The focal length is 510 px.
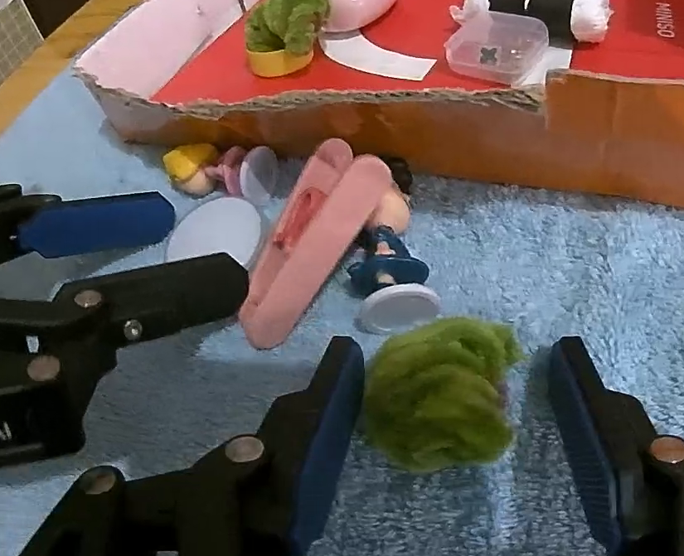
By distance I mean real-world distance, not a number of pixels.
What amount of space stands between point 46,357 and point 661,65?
210 mm

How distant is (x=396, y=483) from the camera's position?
0.114 meters

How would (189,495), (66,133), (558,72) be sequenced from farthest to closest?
(66,133), (558,72), (189,495)

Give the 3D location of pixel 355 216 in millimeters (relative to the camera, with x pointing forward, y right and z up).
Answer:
(139, 4, 17)

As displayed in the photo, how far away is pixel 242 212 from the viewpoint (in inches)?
6.45

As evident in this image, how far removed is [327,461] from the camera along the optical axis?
0.287ft

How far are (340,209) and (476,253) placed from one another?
0.040m

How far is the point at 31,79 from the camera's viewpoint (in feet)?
1.197

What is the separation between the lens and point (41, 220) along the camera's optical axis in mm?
152

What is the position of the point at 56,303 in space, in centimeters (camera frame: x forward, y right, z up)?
(10.5, -6.7, -0.8)

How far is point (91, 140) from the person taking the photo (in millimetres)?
246

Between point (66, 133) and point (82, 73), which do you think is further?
point (66, 133)

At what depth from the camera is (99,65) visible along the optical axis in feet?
0.665

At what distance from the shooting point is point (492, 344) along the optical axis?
108 mm

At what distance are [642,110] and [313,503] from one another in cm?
10.2

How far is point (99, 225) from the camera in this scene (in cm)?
16.4

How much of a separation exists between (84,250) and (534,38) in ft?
0.593

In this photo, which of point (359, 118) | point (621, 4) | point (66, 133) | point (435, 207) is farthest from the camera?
point (66, 133)

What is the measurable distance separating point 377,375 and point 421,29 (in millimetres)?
170

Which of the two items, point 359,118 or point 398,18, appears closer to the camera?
point 359,118

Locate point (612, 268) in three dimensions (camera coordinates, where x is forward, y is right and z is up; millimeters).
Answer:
(124, 72, 1)

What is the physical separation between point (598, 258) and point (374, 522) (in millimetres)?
91

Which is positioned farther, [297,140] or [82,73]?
[82,73]
